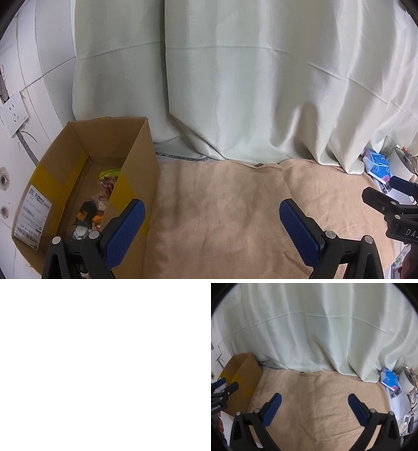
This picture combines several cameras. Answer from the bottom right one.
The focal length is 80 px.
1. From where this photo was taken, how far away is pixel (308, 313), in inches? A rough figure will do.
approximately 8 inches
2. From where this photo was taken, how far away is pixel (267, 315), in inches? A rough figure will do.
approximately 8 inches
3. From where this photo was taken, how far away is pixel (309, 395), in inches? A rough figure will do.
approximately 13 inches
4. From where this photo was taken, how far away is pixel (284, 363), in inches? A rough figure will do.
approximately 16 inches
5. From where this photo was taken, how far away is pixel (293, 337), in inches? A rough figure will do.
approximately 12 inches
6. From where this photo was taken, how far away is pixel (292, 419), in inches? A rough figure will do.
approximately 10 inches
